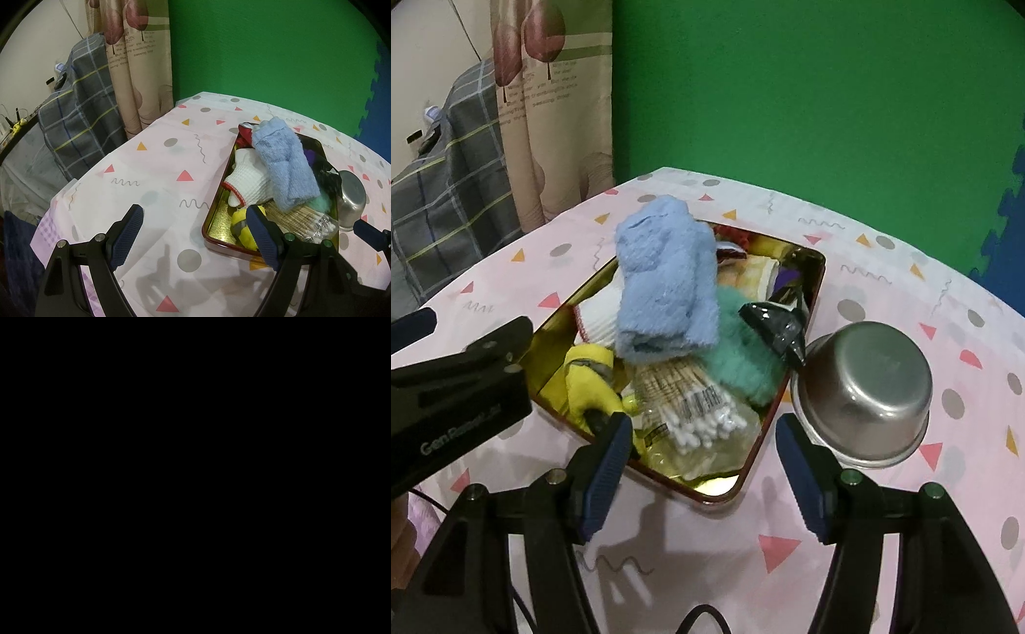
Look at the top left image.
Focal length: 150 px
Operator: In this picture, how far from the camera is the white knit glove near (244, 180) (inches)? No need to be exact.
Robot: About 7in.
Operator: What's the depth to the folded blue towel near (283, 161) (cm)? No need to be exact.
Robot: Estimated at 15cm.
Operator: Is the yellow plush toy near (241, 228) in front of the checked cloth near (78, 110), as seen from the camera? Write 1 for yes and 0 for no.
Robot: 1
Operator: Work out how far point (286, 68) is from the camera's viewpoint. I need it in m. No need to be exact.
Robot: I'd say 0.33m.
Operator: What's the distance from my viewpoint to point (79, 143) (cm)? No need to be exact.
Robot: Close to 50cm.
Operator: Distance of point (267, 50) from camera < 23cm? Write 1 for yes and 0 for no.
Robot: 0
